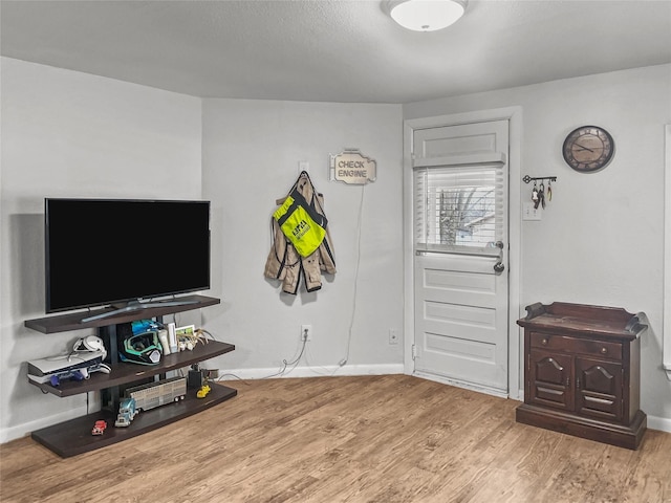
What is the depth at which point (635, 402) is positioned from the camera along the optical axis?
3250 mm

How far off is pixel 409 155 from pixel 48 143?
2630 mm

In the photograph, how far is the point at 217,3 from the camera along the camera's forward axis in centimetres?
237

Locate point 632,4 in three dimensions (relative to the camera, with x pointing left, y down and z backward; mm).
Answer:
(-1332, -1106, -2361)

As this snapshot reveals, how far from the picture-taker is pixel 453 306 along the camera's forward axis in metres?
4.22

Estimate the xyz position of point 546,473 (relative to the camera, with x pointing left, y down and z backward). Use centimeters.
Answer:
(-111, 116, -277)

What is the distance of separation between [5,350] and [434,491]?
2.59m

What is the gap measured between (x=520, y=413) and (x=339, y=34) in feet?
8.43

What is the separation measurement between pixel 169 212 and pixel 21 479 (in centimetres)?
178

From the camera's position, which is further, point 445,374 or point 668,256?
point 445,374

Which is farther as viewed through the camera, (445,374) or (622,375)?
(445,374)

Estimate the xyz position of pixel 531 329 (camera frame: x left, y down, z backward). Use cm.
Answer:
(-125, 50, -337)

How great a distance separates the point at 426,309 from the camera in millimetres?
4379

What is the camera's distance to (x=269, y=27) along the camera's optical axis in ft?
8.70

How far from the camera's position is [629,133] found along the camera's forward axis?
3.37m

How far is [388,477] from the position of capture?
107 inches

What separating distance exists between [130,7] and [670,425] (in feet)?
12.6

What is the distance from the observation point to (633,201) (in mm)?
3371

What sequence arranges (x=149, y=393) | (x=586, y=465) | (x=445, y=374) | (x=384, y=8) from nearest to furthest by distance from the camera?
1. (x=384, y=8)
2. (x=586, y=465)
3. (x=149, y=393)
4. (x=445, y=374)

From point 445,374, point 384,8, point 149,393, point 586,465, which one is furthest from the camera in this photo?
point 445,374

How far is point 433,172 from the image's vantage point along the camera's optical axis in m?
4.27

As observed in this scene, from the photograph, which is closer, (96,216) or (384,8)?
(384,8)

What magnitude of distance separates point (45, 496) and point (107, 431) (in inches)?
26.4
